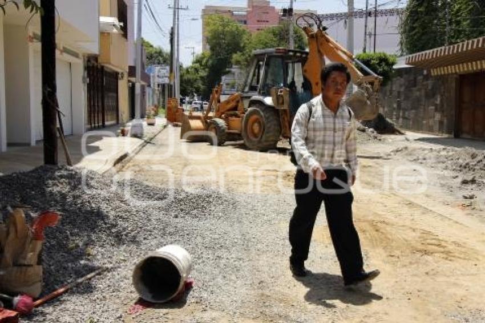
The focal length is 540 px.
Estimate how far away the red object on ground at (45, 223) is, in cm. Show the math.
Edges: (56, 211), (33, 238)
Real span ≈ 26.0 cm
Apparent span = √((56 − 33)² + (238 − 211)²) = 35 px
Depth = focal length × real span ÷ apparent span = 540 × 26.0 ÷ 35 = 401.1 cm
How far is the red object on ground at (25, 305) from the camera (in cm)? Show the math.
Edges: (14, 304), (34, 304)
Real span ≈ 13.8 cm
Apparent span = 34 − 14 = 20 px
Depth = focal length × real span ÷ apparent span = 540 × 13.8 ÷ 20 = 372.6 cm
